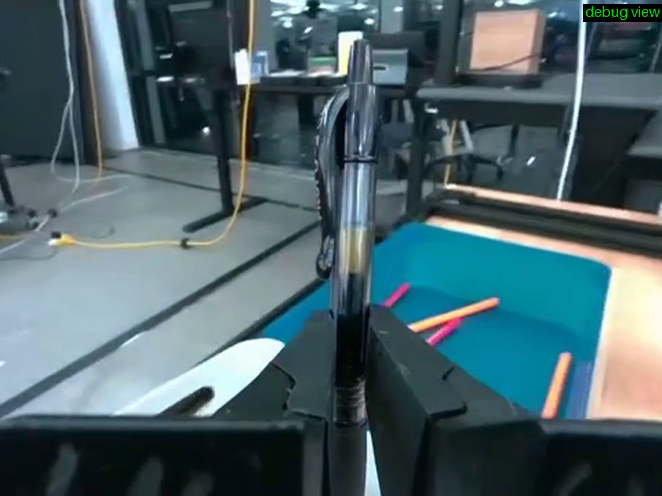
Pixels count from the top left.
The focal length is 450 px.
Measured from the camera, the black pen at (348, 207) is 99 mm away.
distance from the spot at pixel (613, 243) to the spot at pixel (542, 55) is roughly 698 mm
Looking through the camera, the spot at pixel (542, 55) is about 1086 mm away.
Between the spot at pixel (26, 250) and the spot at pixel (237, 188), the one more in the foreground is the spot at pixel (26, 250).
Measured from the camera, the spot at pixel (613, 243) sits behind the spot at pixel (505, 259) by 144 mm.
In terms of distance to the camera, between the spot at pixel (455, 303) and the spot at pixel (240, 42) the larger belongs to the spot at pixel (240, 42).
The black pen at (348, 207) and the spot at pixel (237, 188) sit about 3478 mm from each other.
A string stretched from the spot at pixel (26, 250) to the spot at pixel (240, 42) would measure 1769 mm.
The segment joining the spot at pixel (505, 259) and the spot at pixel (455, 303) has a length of 63 mm.
